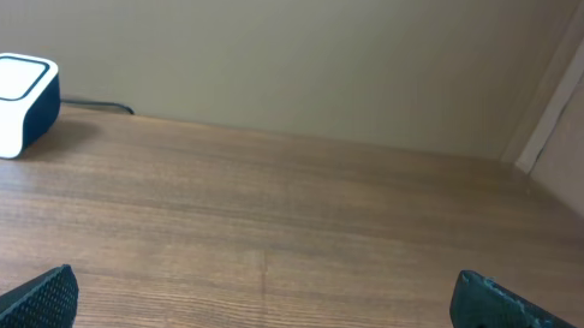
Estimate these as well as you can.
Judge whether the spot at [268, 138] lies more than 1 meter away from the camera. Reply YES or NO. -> NO
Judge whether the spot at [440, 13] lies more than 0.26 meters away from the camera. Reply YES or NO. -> YES
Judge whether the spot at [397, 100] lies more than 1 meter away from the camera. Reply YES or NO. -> NO
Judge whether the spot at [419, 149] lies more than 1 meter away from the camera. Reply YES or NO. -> NO
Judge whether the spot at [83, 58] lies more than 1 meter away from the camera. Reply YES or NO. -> NO
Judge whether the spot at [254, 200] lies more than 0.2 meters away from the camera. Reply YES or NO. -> YES
